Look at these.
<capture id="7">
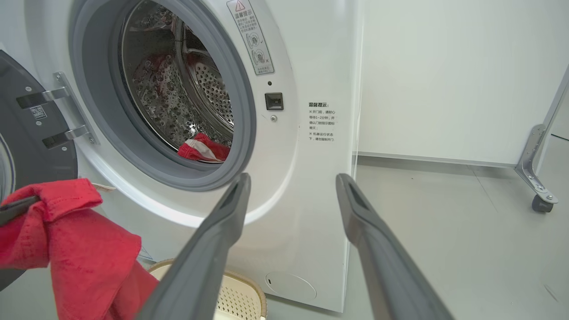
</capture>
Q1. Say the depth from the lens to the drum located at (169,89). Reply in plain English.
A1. Maybe 62.3cm.

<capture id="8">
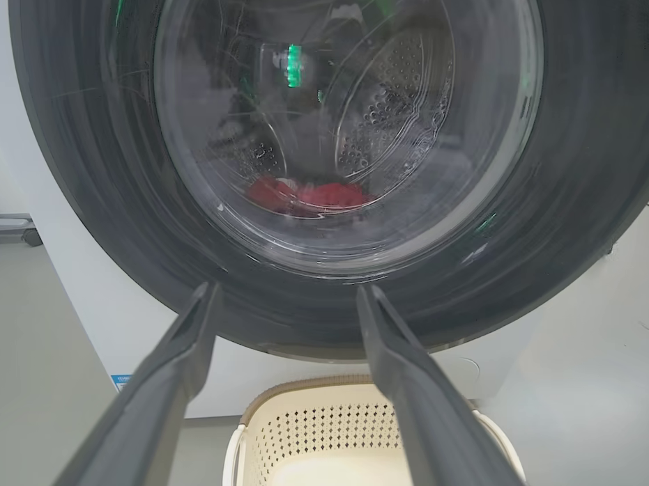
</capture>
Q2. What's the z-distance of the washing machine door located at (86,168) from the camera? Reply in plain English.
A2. Roughly 24.6cm from the viewpoint.

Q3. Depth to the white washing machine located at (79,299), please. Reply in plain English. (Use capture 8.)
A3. Approximately 34.1cm.

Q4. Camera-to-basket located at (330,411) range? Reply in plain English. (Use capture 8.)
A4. Roughly 43.2cm.

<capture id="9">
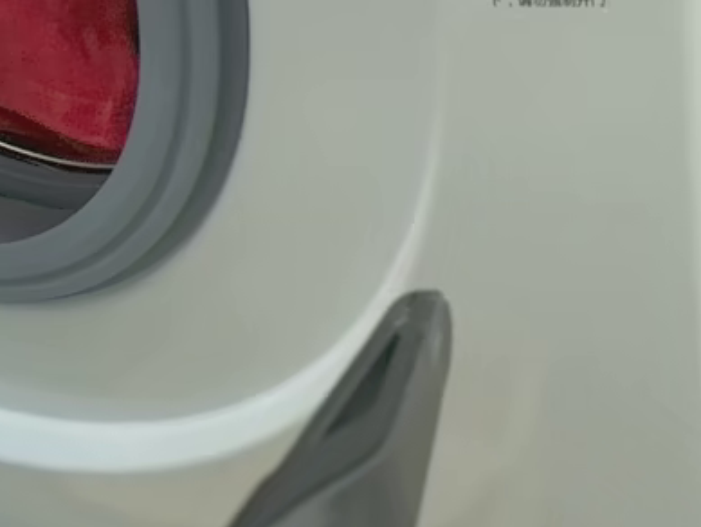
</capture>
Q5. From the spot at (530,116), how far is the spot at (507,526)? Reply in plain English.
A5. They're about 17.5cm apart.

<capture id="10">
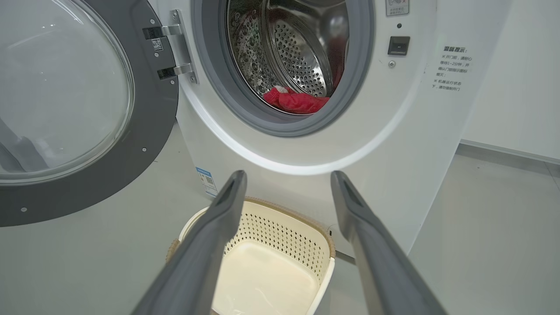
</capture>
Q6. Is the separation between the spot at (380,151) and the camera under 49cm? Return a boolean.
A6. true

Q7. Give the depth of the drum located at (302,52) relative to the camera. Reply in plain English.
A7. That's 67.0cm.

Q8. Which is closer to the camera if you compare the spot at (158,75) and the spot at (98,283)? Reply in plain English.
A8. The spot at (158,75) is nearer.

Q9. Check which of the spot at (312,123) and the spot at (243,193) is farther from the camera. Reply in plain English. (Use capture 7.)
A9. That's the spot at (312,123).

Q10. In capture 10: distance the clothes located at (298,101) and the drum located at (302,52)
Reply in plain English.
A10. My estimate is 32.4cm.

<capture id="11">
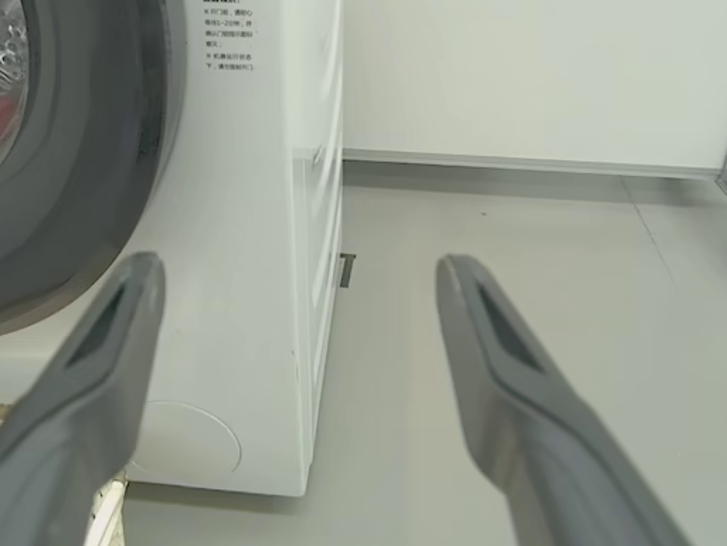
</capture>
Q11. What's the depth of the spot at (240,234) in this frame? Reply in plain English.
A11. It's roughly 46.2cm from the lens.

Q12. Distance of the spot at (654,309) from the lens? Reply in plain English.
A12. Around 93.2cm.

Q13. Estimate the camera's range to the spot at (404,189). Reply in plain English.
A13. Somewhere near 115.9cm.

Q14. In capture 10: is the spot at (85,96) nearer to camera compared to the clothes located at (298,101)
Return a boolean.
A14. true

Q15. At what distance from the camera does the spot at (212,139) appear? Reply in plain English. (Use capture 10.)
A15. About 50.1cm.

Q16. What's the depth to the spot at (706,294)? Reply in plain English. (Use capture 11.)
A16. I'd estimate 96.3cm.

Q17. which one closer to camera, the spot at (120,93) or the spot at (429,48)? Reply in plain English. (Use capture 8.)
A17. It's the spot at (120,93).

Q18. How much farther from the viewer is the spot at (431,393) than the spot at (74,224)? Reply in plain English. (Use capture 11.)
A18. Just about 37.1cm.

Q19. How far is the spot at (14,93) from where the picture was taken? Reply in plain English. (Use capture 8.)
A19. Its depth is about 23.8cm.

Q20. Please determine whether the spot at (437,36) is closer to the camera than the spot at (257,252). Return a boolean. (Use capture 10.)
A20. true

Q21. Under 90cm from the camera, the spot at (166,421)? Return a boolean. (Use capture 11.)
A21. true

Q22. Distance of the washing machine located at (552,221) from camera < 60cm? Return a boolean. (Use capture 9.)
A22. true

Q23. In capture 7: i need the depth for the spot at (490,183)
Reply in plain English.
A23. It's about 77.4cm away.

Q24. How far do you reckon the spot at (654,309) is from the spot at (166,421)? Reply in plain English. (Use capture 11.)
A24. 64.2cm or so.

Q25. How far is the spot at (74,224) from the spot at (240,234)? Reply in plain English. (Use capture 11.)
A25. roughly 10.8cm

